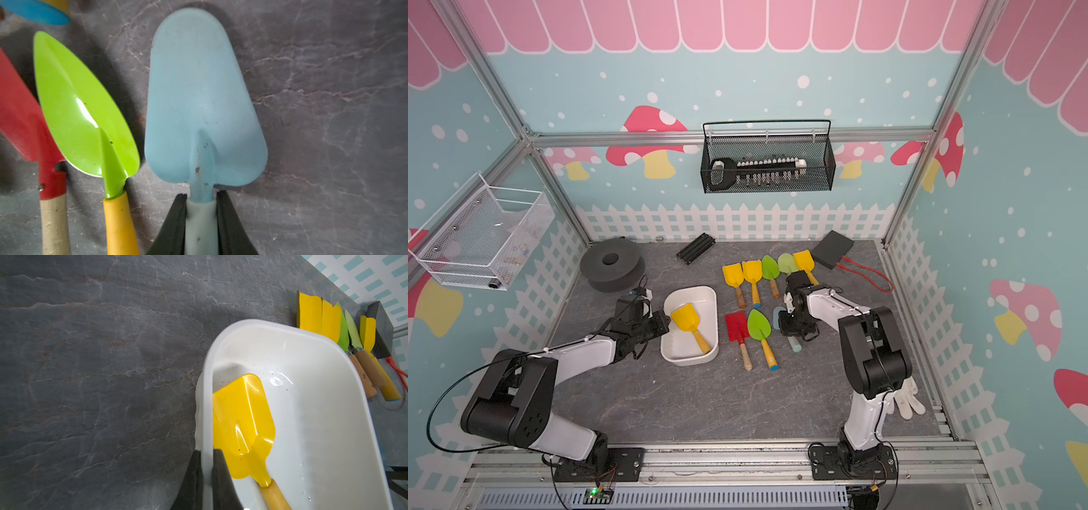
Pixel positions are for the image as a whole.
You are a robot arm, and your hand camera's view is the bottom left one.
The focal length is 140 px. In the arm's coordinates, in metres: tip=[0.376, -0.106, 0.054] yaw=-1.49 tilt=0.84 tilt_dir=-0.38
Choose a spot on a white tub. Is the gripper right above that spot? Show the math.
White tub: at (309, 354)
Where the gripper would land: (182, 448)
Offset right in the image ≈ 0.120 m
Offset up in the image ≈ 0.089 m
Image right, in the arm's axes = (cos(yaw), sin(yaw)) = (cos(-1.49), sin(-1.49)) = (0.081, -0.997)
Image up, in the arm's axes = (-sin(yaw), cos(yaw)) = (0.997, 0.081)
Move = offset right × image right + offset up × image up = 0.120 × (0.081, -0.997) + 0.089 × (0.997, 0.081) = (0.098, -0.112) m
Target = tip + move = (0.376, -0.106) + (0.098, -0.112) = (0.474, -0.218) m
Distance to move = √(0.098² + (-0.112)²) = 0.149 m
Lined up (within 0.02 m)? 0.149 ≥ 0.02, so no
